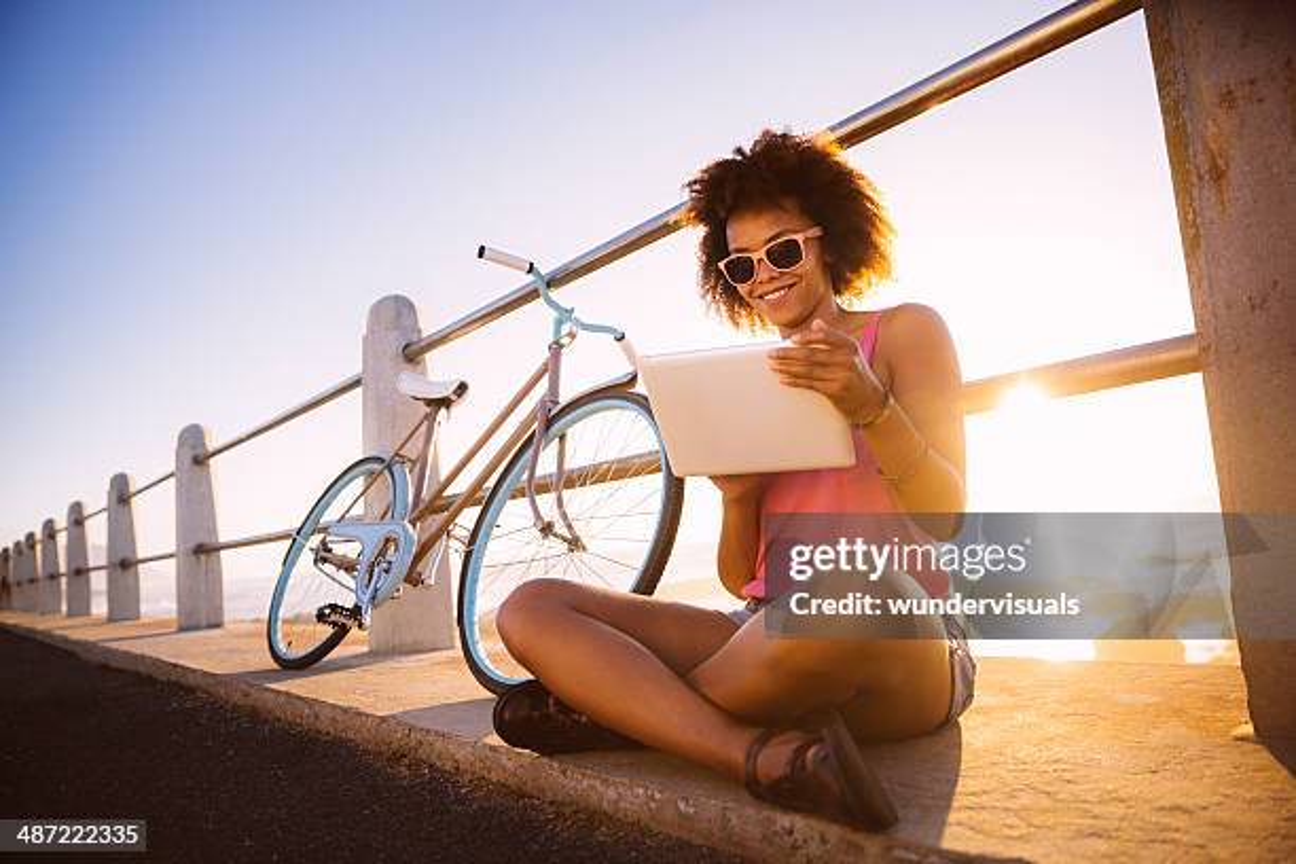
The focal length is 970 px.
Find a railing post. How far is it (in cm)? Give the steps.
Location: (382, 439)
Endpoints: (382, 299), (416, 646)
Span in the image = √((416 - 382)² + (646 - 299)²) = 349 px
Physical span ≈ 105.6 cm
Distance = focal length · physical span / span in the image = 970 · 105.6 / 349 = 293.5 cm
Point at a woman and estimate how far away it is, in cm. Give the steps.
Location: (903, 462)
Endpoints: (718, 767), (858, 176)
Span in the image = √((858 - 718)² + (767 - 176)²) = 607 px
Physical span ≈ 77.0 cm
Distance = focal length · physical span / span in the image = 970 · 77.0 / 607 = 123.0 cm
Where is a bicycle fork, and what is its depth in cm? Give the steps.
Location: (560, 458)
Endpoints: (549, 344), (568, 549)
Span in the image = √((568 - 549)² + (549 - 344)²) = 206 px
Physical span ≈ 43.8 cm
Distance = focal length · physical span / span in the image = 970 · 43.8 / 206 = 206.2 cm
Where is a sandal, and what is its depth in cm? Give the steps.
Location: (824, 778)
Endpoints: (748, 748), (894, 805)
Span in the image = √((894 - 748)² + (805 - 748)²) = 157 px
Physical span ≈ 14.8 cm
Distance = focal length · physical span / span in the image = 970 · 14.8 / 157 = 91.4 cm
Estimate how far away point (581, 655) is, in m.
1.206
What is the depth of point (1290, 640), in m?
1.101
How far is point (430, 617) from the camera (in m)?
2.772
